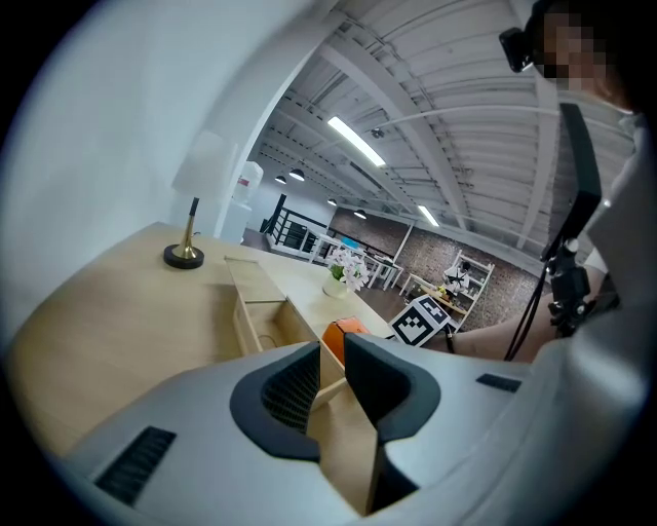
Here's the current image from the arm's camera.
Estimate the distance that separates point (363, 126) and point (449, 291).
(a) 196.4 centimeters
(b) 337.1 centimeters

b

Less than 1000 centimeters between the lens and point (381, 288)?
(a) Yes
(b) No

a

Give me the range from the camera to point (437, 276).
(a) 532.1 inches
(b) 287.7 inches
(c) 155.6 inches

c

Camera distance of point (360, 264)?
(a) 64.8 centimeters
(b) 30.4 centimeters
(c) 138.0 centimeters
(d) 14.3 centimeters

a

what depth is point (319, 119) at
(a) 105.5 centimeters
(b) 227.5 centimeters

b

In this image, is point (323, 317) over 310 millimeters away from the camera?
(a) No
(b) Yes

b

